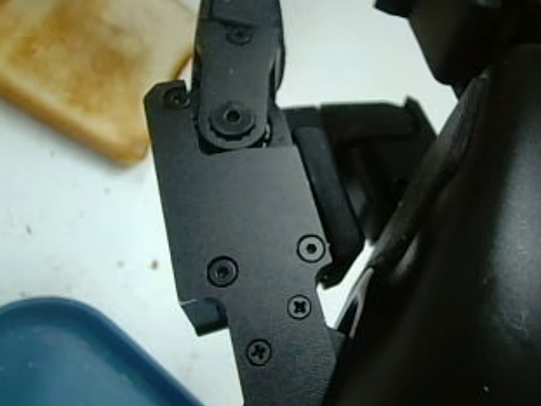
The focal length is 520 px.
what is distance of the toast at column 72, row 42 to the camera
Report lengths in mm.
Its depth is about 268mm.

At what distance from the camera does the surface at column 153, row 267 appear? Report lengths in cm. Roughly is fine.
27cm or so.

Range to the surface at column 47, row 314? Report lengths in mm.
That's 231mm.

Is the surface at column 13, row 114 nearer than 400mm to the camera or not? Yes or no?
yes

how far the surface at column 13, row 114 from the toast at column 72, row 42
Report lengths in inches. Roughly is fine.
About 2in, straight-line.

